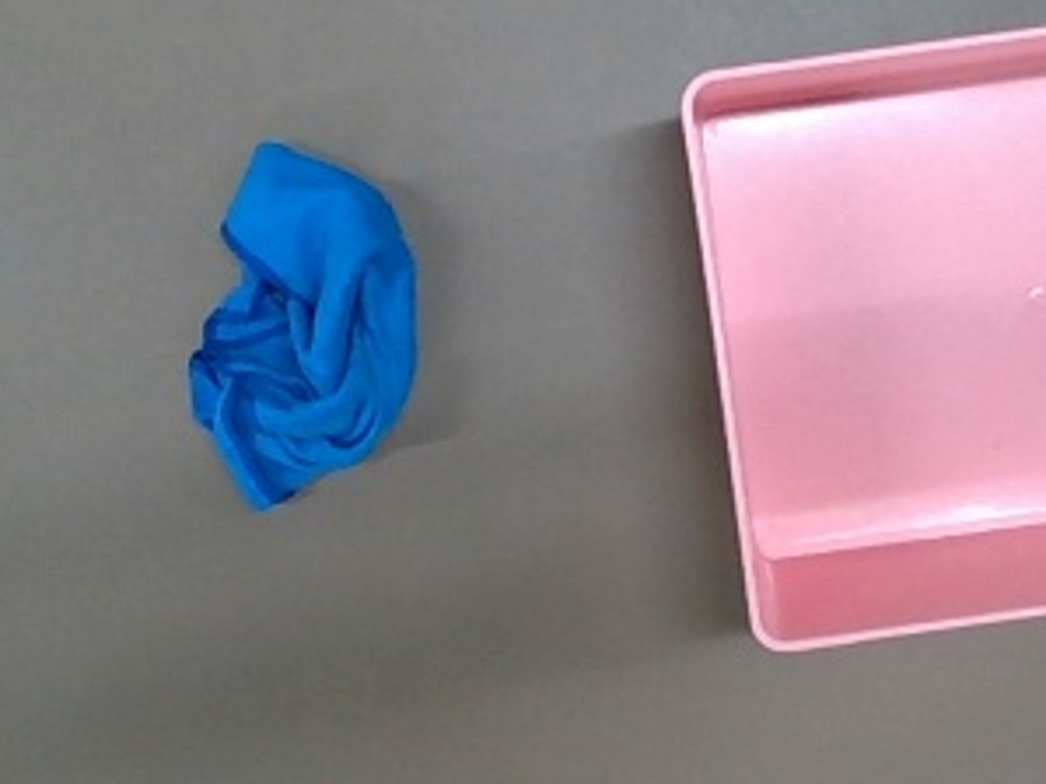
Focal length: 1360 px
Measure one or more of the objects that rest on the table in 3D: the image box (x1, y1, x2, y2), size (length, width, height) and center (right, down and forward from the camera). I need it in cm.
- blue cloth: [189, 140, 416, 511]; [16.1, 10.1, 4.3]; [-9.9, -2.5, 64.3] cm

